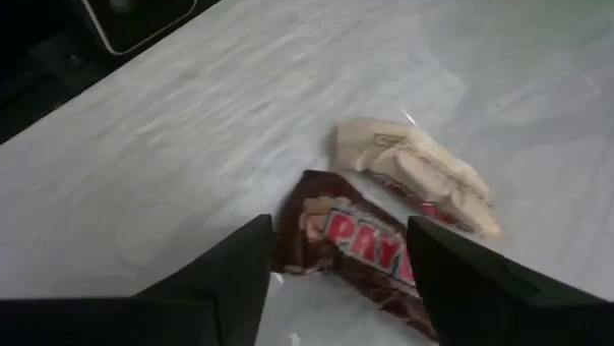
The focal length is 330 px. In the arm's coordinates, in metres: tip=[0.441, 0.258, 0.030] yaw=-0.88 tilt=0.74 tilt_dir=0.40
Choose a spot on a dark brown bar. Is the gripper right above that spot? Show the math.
Dark brown bar: pixel (365, 254)
Going straight down, the gripper lands at: (339, 230)
Gap right in the image ≈ 0.008 m
Gap up in the image ≈ -0.008 m
Image right, in the arm's axes = (cos(yaw), sin(yaw)) = (cos(-0.88), sin(-0.88)) = (0.637, -0.771)
Image up, in the arm's axes = (-sin(yaw), cos(yaw)) = (0.771, 0.637)
Move = gap right · image right + gap up · image up = 0.008 · (0.637, -0.771) + (-0.008) · (0.771, 0.637) = (-0.001, -0.011) m
Target = tip + move = (0.441, 0.258) + (-0.001, -0.011) = (0.440, 0.247) m
Length of the move = √((-0.001)² + (-0.011)²) = 0.011 m
Lined up (within 0.02 m)? 0.011 < 0.02, so yes
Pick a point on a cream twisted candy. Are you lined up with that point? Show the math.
Cream twisted candy: pixel (416, 171)
Going straight down, the gripper lands at: (339, 230)
Gap right in the image ≈ 0.032 m
Gap up in the image ≈ 0.025 m
Image right, in the arm's axes = (cos(yaw), sin(yaw)) = (cos(-0.88), sin(-0.88)) = (0.637, -0.771)
Image up, in the arm's axes = (-sin(yaw), cos(yaw)) = (0.771, 0.637)
Move = gap right · image right + gap up · image up = 0.032 · (0.637, -0.771) + 0.025 · (0.771, 0.637) = (0.040, -0.009) m
Target = tip + move = (0.441, 0.258) + (0.040, -0.009) = (0.481, 0.249) m
Length of the move = √(0.040² + (-0.009)²) = 0.041 m
Lined up (within 0.02 m)? 0.041 ≥ 0.02, so no
